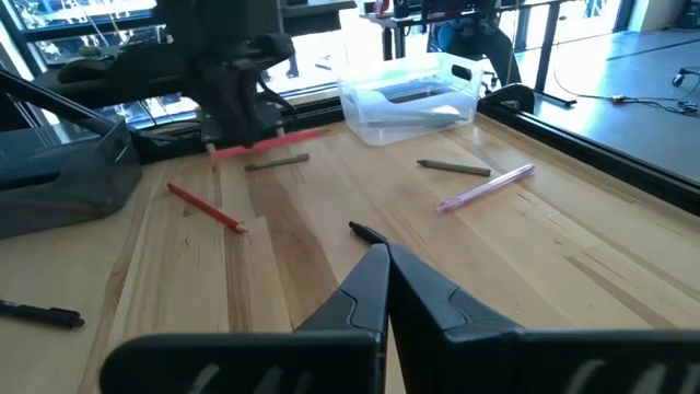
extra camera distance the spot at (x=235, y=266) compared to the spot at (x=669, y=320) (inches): 3
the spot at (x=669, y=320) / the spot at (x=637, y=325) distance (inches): 1
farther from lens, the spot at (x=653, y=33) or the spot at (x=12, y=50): spot at (x=653, y=33)
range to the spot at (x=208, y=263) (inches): 13
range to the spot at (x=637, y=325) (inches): 9
